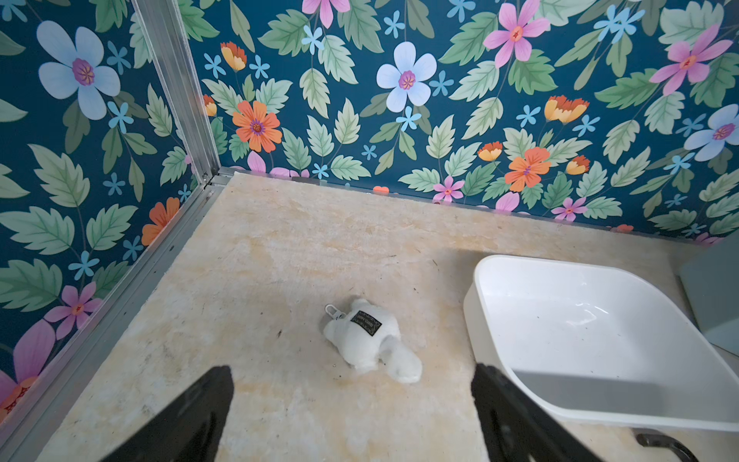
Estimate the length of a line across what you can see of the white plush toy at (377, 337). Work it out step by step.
True size ≈ 6.4 cm
Opposite edges: (348, 364), (397, 321)
Size in pixels = sqrt((397 - 348)^2 + (364 - 321)^2) = 65 px
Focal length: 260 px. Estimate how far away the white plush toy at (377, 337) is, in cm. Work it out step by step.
Distance from the camera = focal length * true size / size in pixels = 260 * 6.4 / 65 = 25.6 cm
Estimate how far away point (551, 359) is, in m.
0.305
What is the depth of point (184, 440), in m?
0.066
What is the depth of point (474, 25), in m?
0.344
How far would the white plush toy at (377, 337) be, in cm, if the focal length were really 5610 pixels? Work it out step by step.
Distance from the camera = focal length * true size / size in pixels = 5610 * 6.4 / 65 = 552.4 cm
